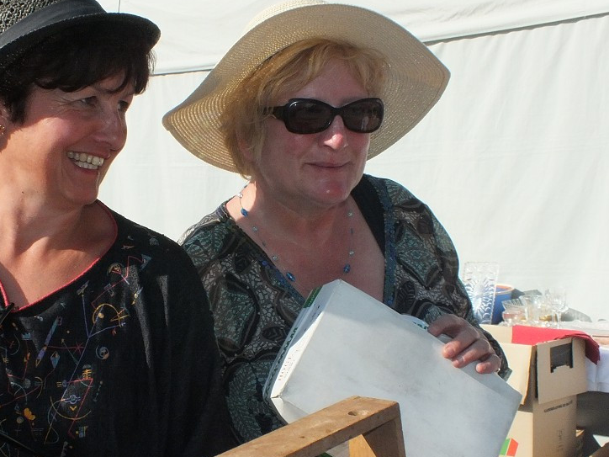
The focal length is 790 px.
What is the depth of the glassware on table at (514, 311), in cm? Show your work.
Endpoints: (514, 299), (514, 325)
Physical span: about 12.3 cm
Span in pixels = 325 - 299 = 26 px
Depth = focal length * physical span / span in pixels = 790 * 12.3 / 26 = 373.7 cm
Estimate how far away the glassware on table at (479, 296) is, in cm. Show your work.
Endpoints: (483, 262), (479, 324)
Physical span: about 30.7 cm
Span in pixels = sqrt((483 - 479)^2 + (324 - 262)^2) = 62 px
Depth = focal length * physical span / span in pixels = 790 * 30.7 / 62 = 391.2 cm
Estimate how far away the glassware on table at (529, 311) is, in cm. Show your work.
Endpoints: (529, 295), (535, 325)
Physical span: about 14.6 cm
Span in pixels = sqrt((535 - 529)^2 + (325 - 295)^2) = 31 px
Depth = focal length * physical span / span in pixels = 790 * 14.6 / 31 = 372.1 cm
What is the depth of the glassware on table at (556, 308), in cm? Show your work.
Endpoints: (548, 289), (560, 324)
Physical span: about 18.0 cm
Span in pixels = sqrt((560 - 548)^2 + (324 - 289)^2) = 37 px
Depth = focal length * physical span / span in pixels = 790 * 18.0 / 37 = 384.3 cm
